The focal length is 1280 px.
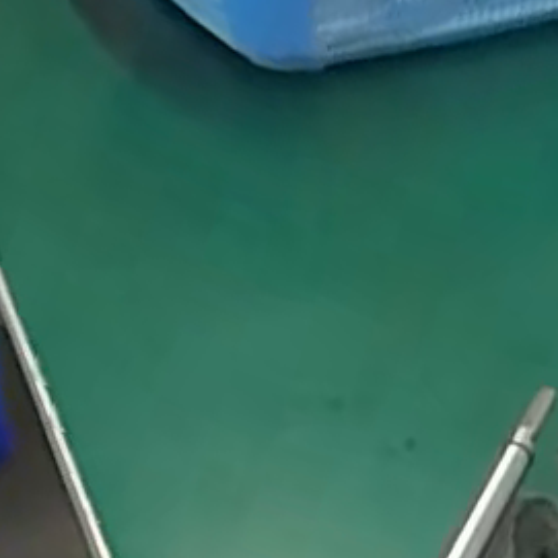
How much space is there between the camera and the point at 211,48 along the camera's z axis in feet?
1.823

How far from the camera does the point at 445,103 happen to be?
1.740 feet

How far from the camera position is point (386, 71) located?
53.0 centimetres

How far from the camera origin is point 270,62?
1.708 feet

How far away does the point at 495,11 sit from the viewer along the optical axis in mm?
518

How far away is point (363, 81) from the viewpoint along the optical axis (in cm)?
53.0

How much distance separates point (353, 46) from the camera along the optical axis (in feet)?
1.705

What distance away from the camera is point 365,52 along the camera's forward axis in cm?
52.6

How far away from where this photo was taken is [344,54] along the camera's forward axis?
52.2 cm
